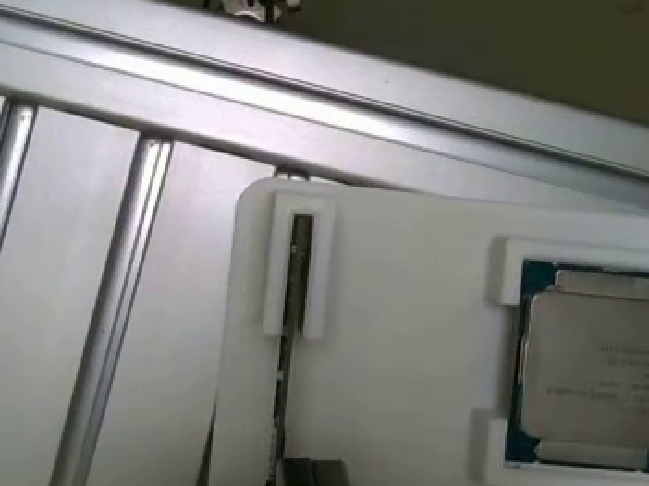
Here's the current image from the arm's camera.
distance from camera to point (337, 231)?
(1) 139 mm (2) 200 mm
2
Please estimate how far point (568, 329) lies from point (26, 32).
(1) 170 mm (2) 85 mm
1
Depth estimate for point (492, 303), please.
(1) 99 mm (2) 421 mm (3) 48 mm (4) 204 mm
4
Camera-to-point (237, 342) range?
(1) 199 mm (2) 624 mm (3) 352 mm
1
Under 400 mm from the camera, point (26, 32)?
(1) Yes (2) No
1
